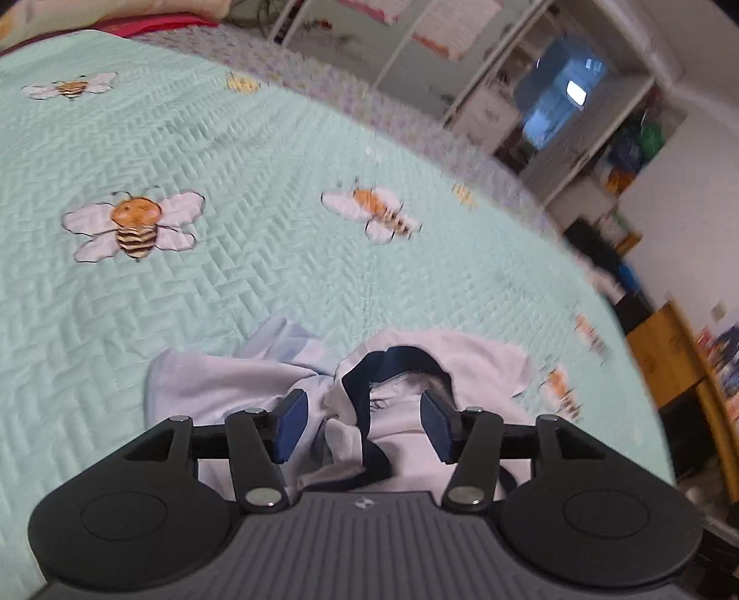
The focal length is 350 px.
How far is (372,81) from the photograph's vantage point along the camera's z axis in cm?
194.4

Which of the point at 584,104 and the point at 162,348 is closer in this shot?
the point at 162,348

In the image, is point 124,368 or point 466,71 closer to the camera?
point 124,368

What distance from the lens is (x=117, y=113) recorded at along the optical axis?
0.327 meters

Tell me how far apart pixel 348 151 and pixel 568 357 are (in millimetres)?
551

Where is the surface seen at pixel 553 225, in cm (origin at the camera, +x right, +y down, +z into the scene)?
(77.3, -35.9, 122.4)

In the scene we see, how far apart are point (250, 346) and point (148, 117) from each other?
15.41 inches

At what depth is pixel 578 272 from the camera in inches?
38.57

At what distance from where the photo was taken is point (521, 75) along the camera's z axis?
6.890 feet

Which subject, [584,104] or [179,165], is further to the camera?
[584,104]

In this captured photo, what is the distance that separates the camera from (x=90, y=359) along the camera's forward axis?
0.170 meters

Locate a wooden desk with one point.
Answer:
(683, 369)

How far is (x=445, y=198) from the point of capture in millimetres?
698

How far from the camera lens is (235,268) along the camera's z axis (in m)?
0.284

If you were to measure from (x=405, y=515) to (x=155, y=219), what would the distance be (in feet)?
1.040

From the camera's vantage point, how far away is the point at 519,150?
4107mm

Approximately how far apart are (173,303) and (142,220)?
0.330ft

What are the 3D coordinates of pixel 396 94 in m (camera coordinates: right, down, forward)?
(0.228, -1.503, 2.021)
